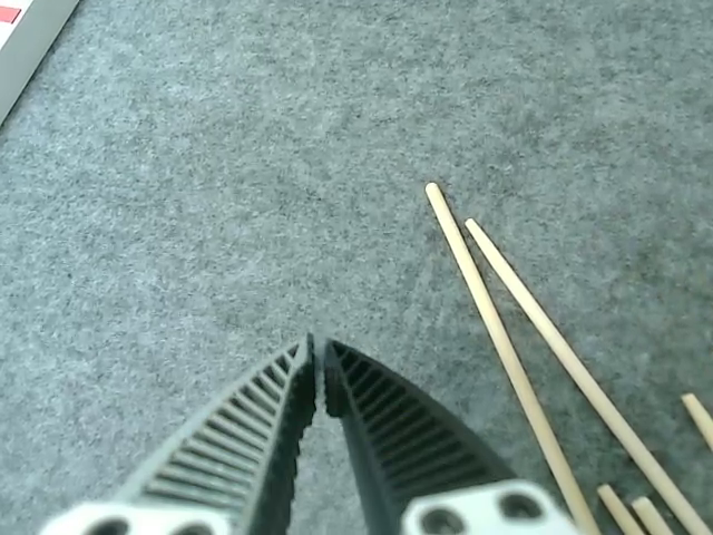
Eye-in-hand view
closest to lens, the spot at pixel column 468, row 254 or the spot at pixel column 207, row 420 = the spot at pixel column 207, row 420
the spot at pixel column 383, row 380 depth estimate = 5 in
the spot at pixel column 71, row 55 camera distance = 11 in
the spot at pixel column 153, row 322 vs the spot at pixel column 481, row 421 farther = the spot at pixel column 153, row 322
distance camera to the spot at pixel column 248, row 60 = 10 in
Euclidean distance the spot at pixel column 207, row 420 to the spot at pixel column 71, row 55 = 10 in
